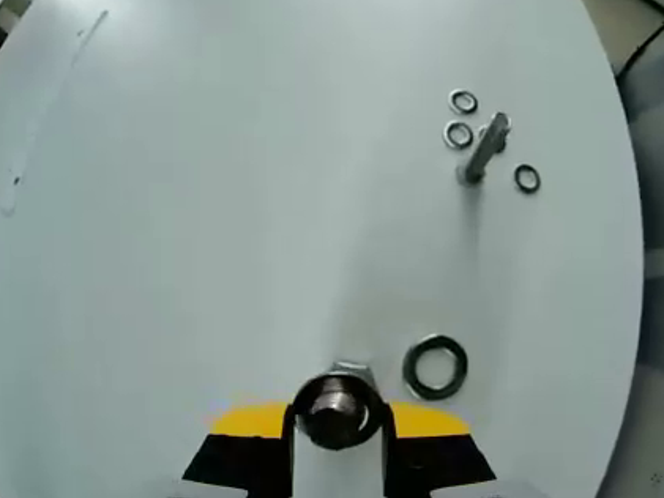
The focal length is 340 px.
Operator: Distance of the surface at (245,156) from the lens? Round it. Reply in plain English.
Robot: The distance from the camera to the surface at (245,156) is 0.21 meters.
Operator: What's the z-distance of the surface at (144,153) from the camera? Round it. Reply in plain English.
Robot: The camera is separated from the surface at (144,153) by 0.22 meters.
Operator: how far is the surface at (245,156) from the surface at (579,369) in real life
Round it. Reply in plain English.
Robot: From the surface at (579,369) to the surface at (245,156) it is 0.26 meters.
Operator: please estimate depth for the surface at (579,369)
Round it. Reply in plain English.
Robot: Looking through the camera, the surface at (579,369) is about 0.16 meters away.
Operator: Depth reading at the surface at (573,287)? Round it. Reply in plain English.
Robot: From the look of it, the surface at (573,287) is 0.17 meters from the camera.
Operator: What is the depth value of the surface at (477,386)? Round it. Reply in plain English.
Robot: The depth of the surface at (477,386) is 0.17 meters.
